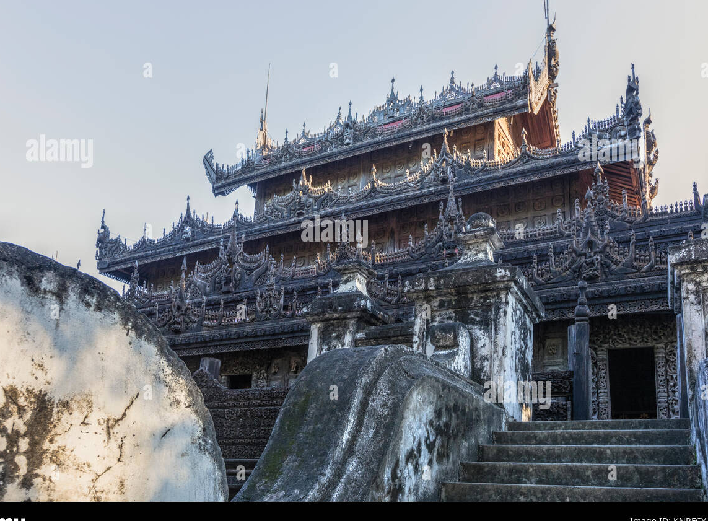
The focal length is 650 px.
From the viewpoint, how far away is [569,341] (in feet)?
27.2

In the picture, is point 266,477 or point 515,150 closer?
point 266,477

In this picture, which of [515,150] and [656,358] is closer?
[656,358]

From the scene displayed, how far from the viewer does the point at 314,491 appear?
9.45 feet

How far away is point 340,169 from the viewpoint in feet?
92.6

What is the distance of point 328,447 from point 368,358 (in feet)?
2.15

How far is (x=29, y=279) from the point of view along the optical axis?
6.64 feet

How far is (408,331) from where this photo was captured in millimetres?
6217

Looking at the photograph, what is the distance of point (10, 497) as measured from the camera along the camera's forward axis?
6.07 feet

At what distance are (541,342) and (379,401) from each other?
11.6 meters

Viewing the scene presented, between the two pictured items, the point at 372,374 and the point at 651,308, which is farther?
the point at 651,308

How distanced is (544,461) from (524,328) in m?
1.81

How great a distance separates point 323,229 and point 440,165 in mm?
4957

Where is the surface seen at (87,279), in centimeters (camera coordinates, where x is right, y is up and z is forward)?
(-91, -6, 220)

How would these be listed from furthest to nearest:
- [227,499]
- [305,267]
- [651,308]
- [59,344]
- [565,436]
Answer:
[305,267] > [651,308] > [565,436] > [227,499] > [59,344]

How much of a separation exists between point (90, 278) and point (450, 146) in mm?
24433

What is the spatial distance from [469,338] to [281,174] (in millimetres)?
24250

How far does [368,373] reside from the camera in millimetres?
3531

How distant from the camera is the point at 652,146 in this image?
23901 mm

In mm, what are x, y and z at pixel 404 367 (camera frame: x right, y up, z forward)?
(300, -634, 3864)

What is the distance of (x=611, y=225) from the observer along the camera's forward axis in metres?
15.1

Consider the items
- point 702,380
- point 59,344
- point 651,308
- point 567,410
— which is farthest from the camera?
point 651,308

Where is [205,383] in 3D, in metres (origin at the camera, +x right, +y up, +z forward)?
(-2.02, -1.67, 8.76)
